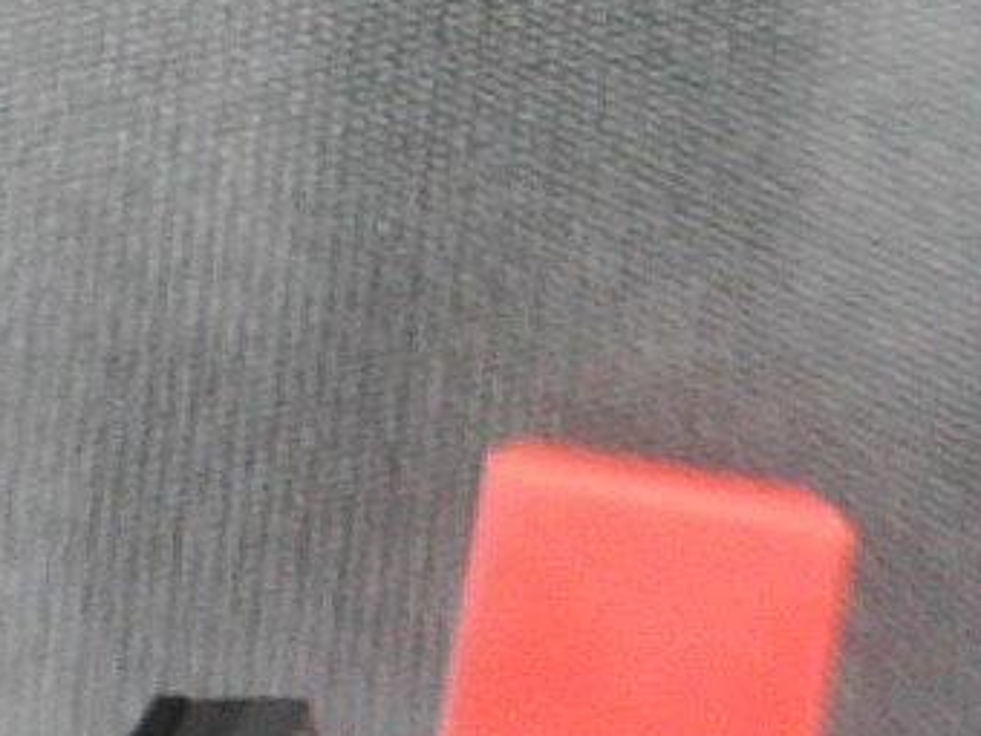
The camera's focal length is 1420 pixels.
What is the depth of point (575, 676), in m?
0.129
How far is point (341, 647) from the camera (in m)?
0.162
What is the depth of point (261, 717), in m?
0.107
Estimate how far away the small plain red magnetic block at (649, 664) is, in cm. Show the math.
Real size ≈ 3.4 cm
Edge pixels: (459, 632), (826, 694)
Size in pixels = sqrt((826 - 459)^2 + (694 - 632)^2) = 372 px
Distance = focal length * real size / size in pixels = 1420 * 3.4 / 372 = 13.0 cm
